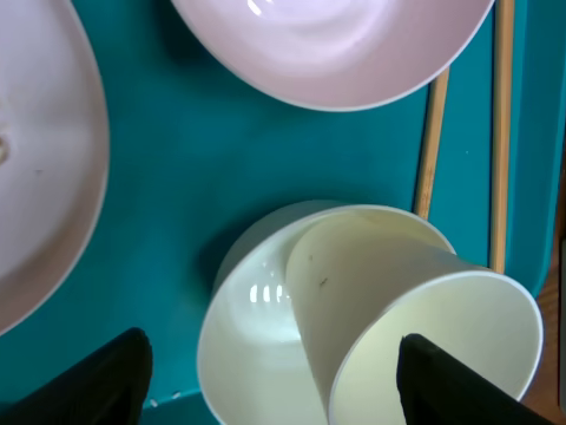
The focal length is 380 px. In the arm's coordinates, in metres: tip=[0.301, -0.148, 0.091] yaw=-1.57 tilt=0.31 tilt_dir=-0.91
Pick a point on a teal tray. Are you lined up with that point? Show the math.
Teal tray: pixel (225, 154)
Spot straight below the gripper: (227, 234)
Gap right in the picture ~ 0.000 m
Gap up in the picture ~ 0.037 m
Picture right, in the arm's axes = (cos(yaw), sin(yaw)) = (cos(-1.57), sin(-1.57)) = (0.001, -1.000)
Picture up, in the arm's axes = (-sin(yaw), cos(yaw)) = (1.000, 0.001)
Move = gap right * picture right + gap up * picture up = 0.000 * (0.001, -1.000) + 0.037 * (1.000, 0.001) = (0.037, 0.000) m
Target = tip + move = (0.301, -0.148) + (0.037, 0.000) = (0.338, -0.148) m
Length of the move = sqrt(0.037**2 + 0.000**2) = 0.037 m
Lined up (within 0.02 m)? 0.037 >= 0.02, so no
